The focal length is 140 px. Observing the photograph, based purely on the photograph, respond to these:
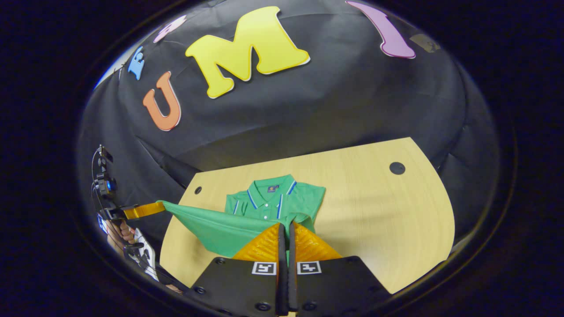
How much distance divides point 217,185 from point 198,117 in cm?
34.8

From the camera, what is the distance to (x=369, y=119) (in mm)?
387

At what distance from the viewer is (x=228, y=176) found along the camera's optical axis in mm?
618

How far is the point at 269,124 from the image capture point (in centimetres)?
45.7

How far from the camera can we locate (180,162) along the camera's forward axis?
2.271 feet

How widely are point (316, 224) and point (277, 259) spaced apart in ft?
0.931

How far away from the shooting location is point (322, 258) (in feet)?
0.237

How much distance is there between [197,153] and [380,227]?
78.3 cm

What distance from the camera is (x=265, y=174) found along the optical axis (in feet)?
1.781

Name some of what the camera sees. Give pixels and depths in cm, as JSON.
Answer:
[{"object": "collar", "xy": [269, 193], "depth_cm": 45.7}]

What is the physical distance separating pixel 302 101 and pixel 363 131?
0.800ft

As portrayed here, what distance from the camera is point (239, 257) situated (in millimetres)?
73

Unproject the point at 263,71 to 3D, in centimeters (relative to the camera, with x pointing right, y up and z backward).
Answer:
(-5.6, 29.2, -32.5)

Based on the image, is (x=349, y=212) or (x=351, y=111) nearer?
(x=349, y=212)

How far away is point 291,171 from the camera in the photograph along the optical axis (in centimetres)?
51.0

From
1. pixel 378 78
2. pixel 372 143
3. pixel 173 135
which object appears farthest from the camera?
pixel 173 135

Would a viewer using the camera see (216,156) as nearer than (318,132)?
No

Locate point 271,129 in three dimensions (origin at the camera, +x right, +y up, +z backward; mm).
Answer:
(-42, 128, -471)
